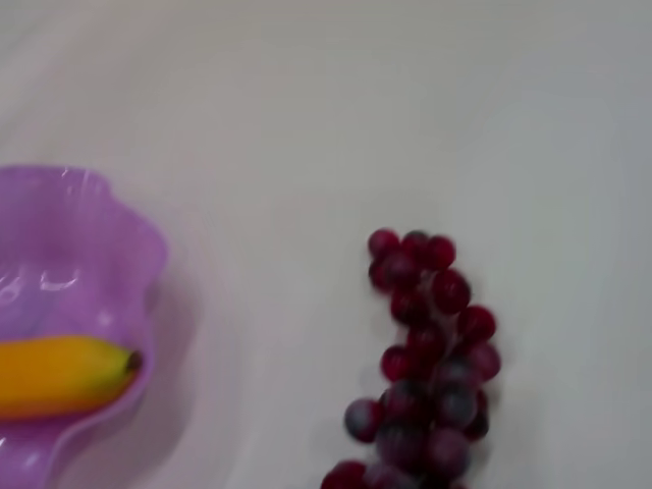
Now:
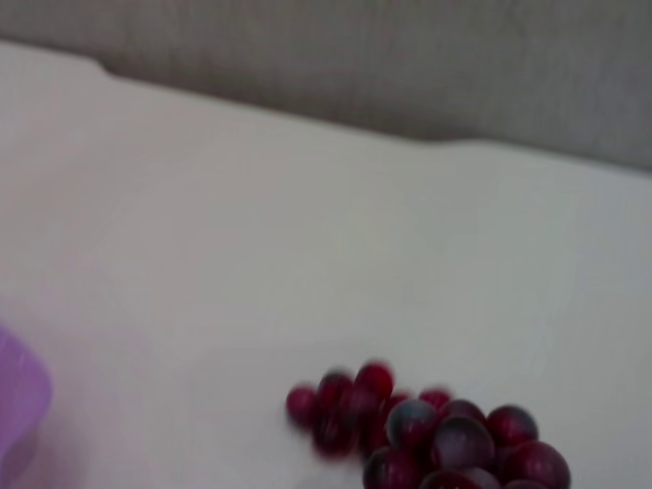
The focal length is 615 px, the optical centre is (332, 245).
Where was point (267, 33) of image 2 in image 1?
out of view
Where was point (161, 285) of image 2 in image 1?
[235, 158]
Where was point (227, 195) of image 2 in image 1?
[279, 65]
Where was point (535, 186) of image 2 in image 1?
[578, 14]
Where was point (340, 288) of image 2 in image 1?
[393, 142]
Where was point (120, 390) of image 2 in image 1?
[219, 249]
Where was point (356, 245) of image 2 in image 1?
[403, 98]
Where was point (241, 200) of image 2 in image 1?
[293, 69]
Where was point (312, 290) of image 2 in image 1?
[367, 147]
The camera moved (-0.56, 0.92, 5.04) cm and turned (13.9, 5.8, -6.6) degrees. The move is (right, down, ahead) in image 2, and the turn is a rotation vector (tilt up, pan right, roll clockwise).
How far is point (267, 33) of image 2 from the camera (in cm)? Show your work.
In image 1: out of view, so can't triangulate
Depth ≈ 53.4 cm
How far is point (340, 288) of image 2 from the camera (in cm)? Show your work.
In image 1: (393, 142)
Lens distortion: small
With the camera's turn undone = (393, 142) rotated by (-13.9, -5.8, 6.6) degrees = (333, 296)
Shift in y = 296 - 288 = 8 px, too small to triangulate
Depth ≈ 41.7 cm
